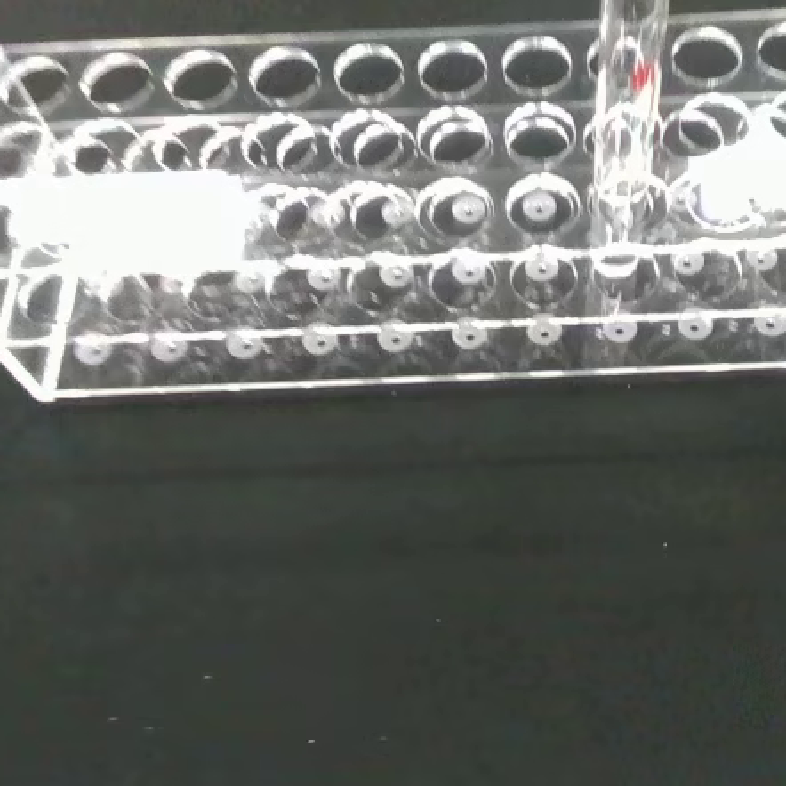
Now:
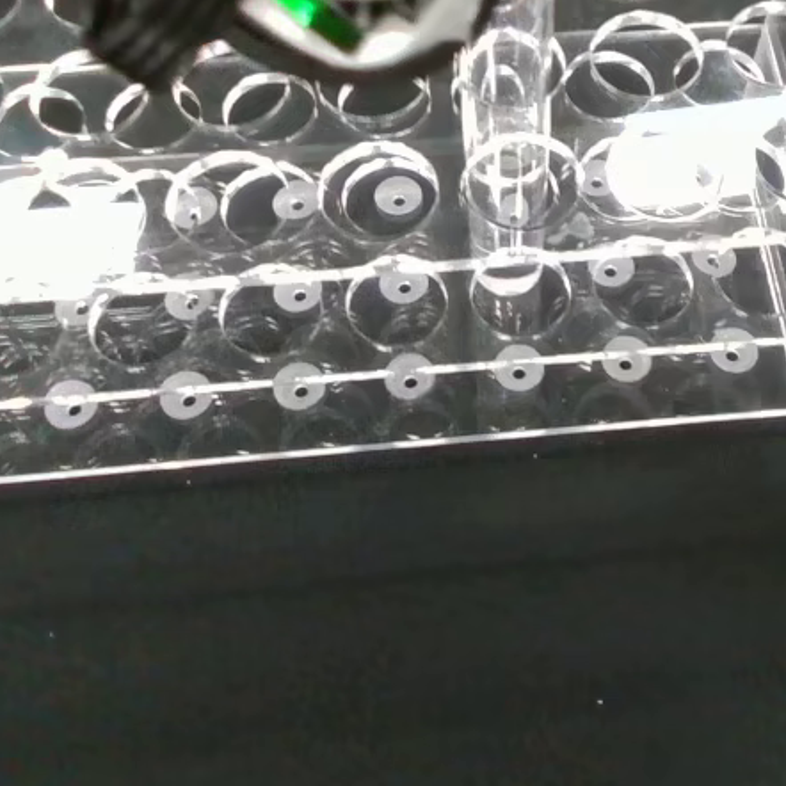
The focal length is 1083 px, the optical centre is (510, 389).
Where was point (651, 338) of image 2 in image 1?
[713, 308]
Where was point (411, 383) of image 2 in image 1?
[545, 334]
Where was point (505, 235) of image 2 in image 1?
[616, 234]
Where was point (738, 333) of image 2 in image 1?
[775, 307]
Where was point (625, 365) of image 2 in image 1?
[693, 328]
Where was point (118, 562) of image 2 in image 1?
[349, 442]
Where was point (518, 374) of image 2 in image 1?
[618, 331]
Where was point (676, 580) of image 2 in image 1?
[722, 473]
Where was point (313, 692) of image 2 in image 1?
[477, 530]
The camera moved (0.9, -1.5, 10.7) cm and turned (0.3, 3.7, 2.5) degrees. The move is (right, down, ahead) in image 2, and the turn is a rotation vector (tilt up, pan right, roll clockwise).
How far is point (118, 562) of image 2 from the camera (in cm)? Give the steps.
Match in image 1: (349, 442)
Lens distortion: small
Corrected for the turn = (349, 442) rotated by (-0.3, -3.7, -2.5) degrees = (279, 457)
Shift in x = 279 - 118 = 161 px
Pixels from centre = 279 - 510 = -231 px
Depth = (focal length * move right - pixels from centre * move ahead) / shift = (1083 * 0.9 - (-231) * 10.7) / 161 = (974.7 - (-2471.7)) / 161 = 3446.4 / 161 = 21.4 cm
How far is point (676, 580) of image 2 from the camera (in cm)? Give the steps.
Match in image 1: (722, 473)
Lens distortion: small
Corrected for the turn = (722, 473) rotated by (-0.3, -3.7, -2.5) degrees = (654, 470)
Shift in y = 470 - 580 = -110 px
Pixels from centre = 470 - 389 = 81 px
Depth = (focal length * move down - pixels from centre * move ahead) / shift = (1083 * (-1.5) - 81 * 10.7) / (-110) = (-1624.5 - 866.7) / (-110) = -2491.2 / (-110) = 22.6 cm
